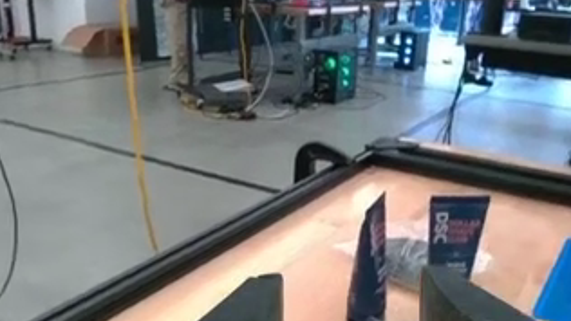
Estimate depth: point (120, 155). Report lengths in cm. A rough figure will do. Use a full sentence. The range from the camera to point (120, 155) is 353 cm.
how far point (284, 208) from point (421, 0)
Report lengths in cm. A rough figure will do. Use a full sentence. Point (284, 208) and point (421, 0) are 508 cm apart.
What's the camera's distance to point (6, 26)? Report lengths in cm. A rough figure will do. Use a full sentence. The scene depth at point (6, 26) is 628 cm.
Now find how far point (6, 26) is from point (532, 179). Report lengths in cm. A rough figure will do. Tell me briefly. Straight-line distance, point (532, 179) to point (6, 26): 658 cm.
